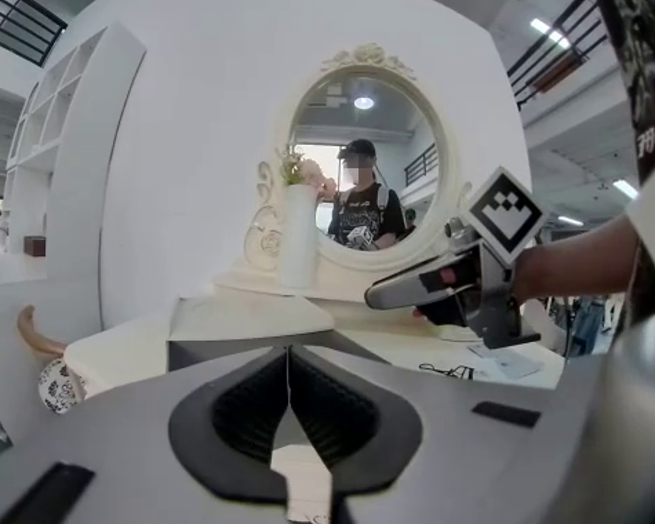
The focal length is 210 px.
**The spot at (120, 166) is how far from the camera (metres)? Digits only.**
0.530

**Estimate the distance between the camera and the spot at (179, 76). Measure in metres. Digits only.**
0.501

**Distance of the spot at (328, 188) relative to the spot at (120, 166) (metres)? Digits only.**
0.845

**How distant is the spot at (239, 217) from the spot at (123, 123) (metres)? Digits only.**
0.761

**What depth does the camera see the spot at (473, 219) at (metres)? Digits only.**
0.164

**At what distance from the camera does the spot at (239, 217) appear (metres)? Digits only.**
0.549

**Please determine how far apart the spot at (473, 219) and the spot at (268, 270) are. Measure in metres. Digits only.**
0.471

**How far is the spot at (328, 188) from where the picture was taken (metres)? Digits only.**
0.515

